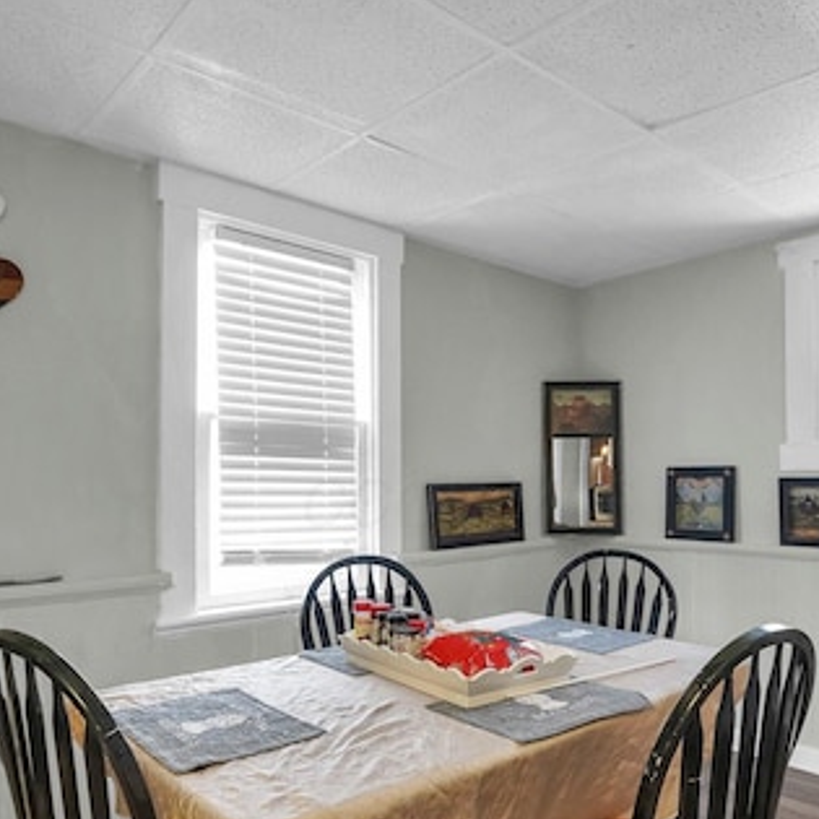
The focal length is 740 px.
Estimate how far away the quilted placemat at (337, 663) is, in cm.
209.6
